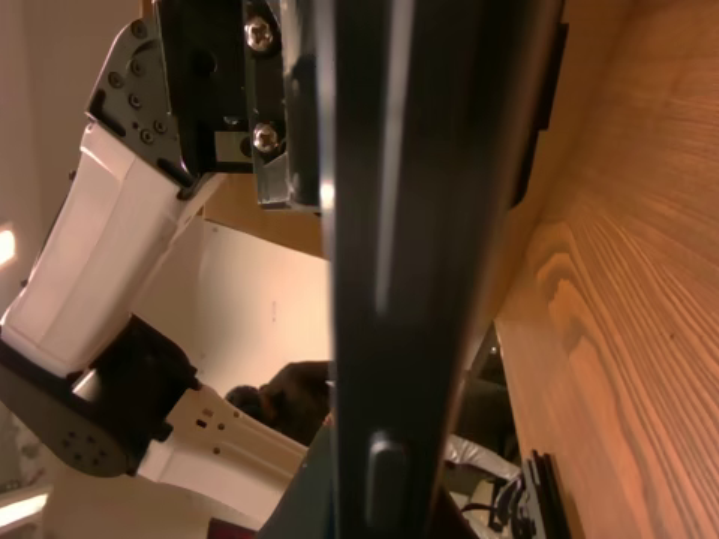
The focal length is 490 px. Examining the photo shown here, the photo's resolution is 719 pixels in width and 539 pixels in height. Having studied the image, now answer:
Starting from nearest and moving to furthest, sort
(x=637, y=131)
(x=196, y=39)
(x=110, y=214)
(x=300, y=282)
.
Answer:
1. (x=196, y=39)
2. (x=110, y=214)
3. (x=637, y=131)
4. (x=300, y=282)

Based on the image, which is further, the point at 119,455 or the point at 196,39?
the point at 119,455

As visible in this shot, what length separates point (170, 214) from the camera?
26.0 cm

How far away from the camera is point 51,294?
0.29 metres

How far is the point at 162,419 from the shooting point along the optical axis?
0.34 metres

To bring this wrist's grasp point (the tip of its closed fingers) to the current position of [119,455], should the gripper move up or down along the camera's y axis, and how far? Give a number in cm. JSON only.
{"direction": "down", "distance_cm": 8.9}

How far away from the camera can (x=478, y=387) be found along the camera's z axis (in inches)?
87.62

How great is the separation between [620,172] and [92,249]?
51.1 centimetres

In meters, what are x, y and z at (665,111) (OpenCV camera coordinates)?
(0.300, -0.154, 0.462)

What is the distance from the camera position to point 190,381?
368 mm

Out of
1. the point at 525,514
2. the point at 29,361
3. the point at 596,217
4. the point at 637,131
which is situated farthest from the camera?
the point at 596,217

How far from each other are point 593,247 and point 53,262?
0.51 meters

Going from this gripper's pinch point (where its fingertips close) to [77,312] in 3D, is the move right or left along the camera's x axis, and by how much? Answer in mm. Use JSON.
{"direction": "left", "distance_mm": 171}

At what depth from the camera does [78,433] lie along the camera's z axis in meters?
0.32

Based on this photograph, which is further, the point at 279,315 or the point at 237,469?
the point at 279,315

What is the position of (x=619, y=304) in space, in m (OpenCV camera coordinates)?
(0.243, 0.033, 0.445)

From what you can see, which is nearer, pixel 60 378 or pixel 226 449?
pixel 60 378

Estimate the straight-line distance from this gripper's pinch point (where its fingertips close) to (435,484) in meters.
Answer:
0.04

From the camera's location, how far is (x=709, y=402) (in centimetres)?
30.0

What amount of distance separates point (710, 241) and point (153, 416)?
1.359ft

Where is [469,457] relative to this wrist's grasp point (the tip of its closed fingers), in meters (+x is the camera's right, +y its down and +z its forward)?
(0.492, 0.805, 2.061)

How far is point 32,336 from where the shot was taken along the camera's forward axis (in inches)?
11.90

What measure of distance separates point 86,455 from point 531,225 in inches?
27.52

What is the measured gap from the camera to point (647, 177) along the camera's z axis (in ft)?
1.50

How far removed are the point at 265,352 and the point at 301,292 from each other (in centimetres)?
39.6

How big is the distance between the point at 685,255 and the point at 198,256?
8.520 feet

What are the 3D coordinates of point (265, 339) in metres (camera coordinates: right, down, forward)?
(-0.510, 0.381, 2.682)
